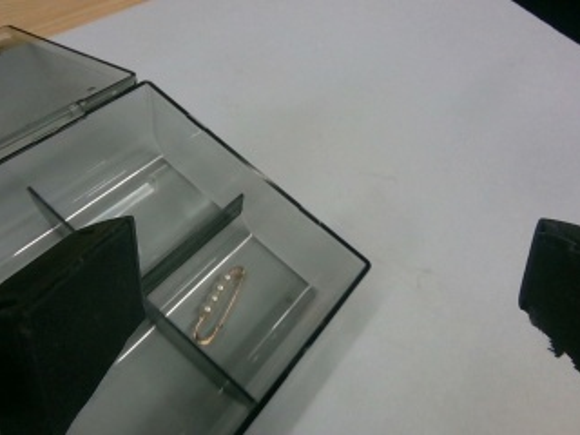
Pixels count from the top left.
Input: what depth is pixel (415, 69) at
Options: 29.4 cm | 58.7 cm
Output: 29.4 cm
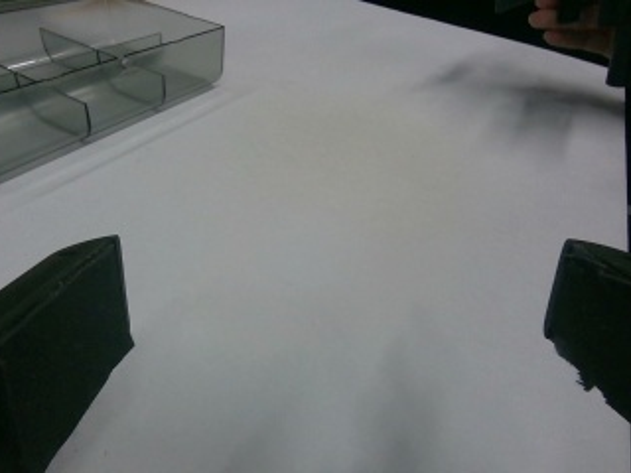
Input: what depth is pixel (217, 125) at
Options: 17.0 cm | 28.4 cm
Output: 28.4 cm
